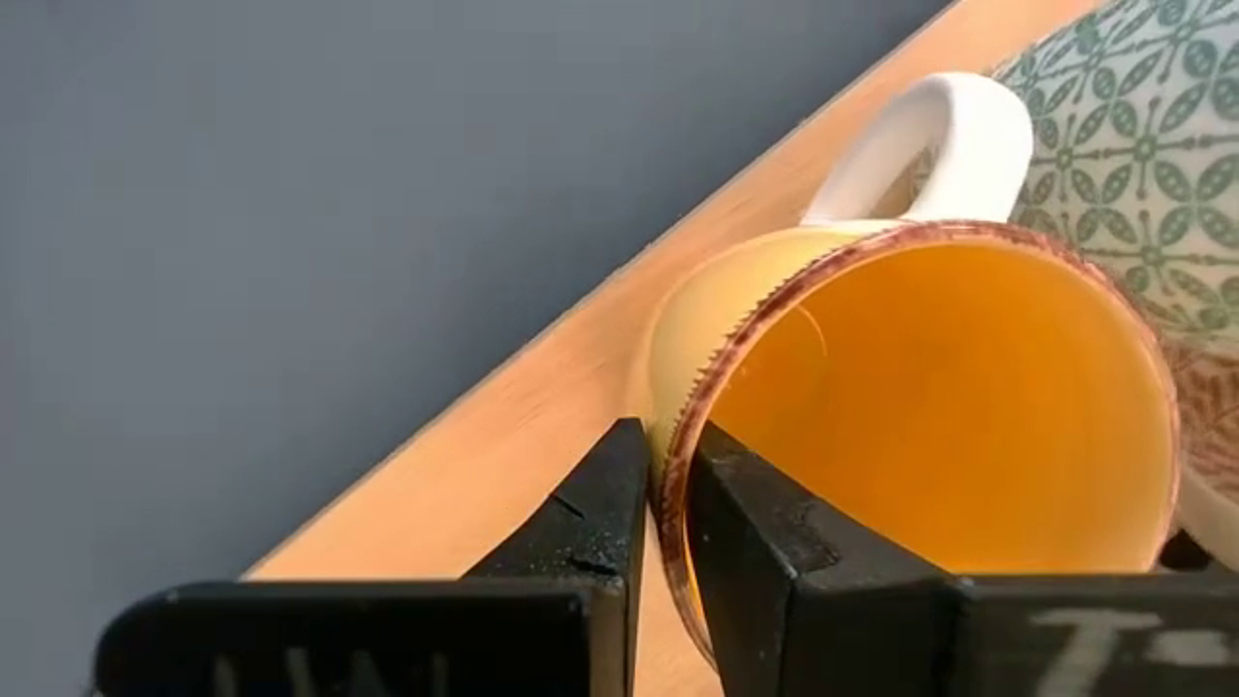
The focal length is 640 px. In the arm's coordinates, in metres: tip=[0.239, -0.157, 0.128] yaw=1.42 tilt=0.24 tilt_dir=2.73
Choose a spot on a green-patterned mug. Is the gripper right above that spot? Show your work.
Green-patterned mug: pixel (1143, 157)
Going straight down, the gripper lands at: (630, 369)
Error right in the image ≈ 0.082 m
Error up in the image ≈ 0.051 m
Image right, in the arm's axes = (cos(yaw), sin(yaw)) = (cos(1.42), sin(1.42)) = (0.150, 0.989)
Image up, in the arm's axes = (-sin(yaw), cos(yaw)) = (-0.989, 0.150)
Move = error right · image right + error up · image up = 0.082 · (0.150, 0.989) + 0.051 · (-0.989, 0.150) = (-0.038, 0.089) m
New position = tip + move = (0.239, -0.157) + (-0.038, 0.089) = (0.201, -0.068) m
Distance to move = √((-0.038)² + 0.089²) = 0.097 m
Lined up (within 0.02 m)? 0.097 ≥ 0.02, so no
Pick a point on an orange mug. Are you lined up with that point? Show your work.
Orange mug: pixel (930, 446)
Going straight down, the gripper lands at: (630, 369)
Error right in the image ≈ 0.055 m
Error up in the image ≈ -0.005 m
Image right, in the arm's axes = (cos(yaw), sin(yaw)) = (cos(1.42), sin(1.42)) = (0.150, 0.989)
Image up, in the arm's axes = (-sin(yaw), cos(yaw)) = (-0.989, 0.150)
Move = error right · image right + error up · image up = 0.055 · (0.150, 0.989) + (-0.005) · (-0.989, 0.150) = (0.013, 0.054) m
New position = tip + move = (0.239, -0.157) + (0.013, 0.054) = (0.252, -0.103) m
Distance to move = √(0.013² + 0.054²) = 0.056 m
Lined up (within 0.02 m)? 0.056 ≥ 0.02, so no
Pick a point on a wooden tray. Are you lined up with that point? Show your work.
Wooden tray: pixel (484, 483)
Going straight down, the gripper lands at: (630, 369)
Error right in the image ≈ -0.046 m
Error up in the image ≈ -0.036 m
Image right, in the arm's axes = (cos(yaw), sin(yaw)) = (cos(1.42), sin(1.42)) = (0.150, 0.989)
Image up, in the arm's axes = (-sin(yaw), cos(yaw)) = (-0.989, 0.150)
Move = error right · image right + error up · image up = -0.046 · (0.150, 0.989) + (-0.036) · (-0.989, 0.150) = (0.029, -0.051) m
New position = tip + move = (0.239, -0.157) + (0.029, -0.051) = (0.268, -0.208) m
Distance to move = √(0.029² + (-0.051)²) = 0.059 m
Lined up (within 0.02 m)? 0.059 ≥ 0.02, so no
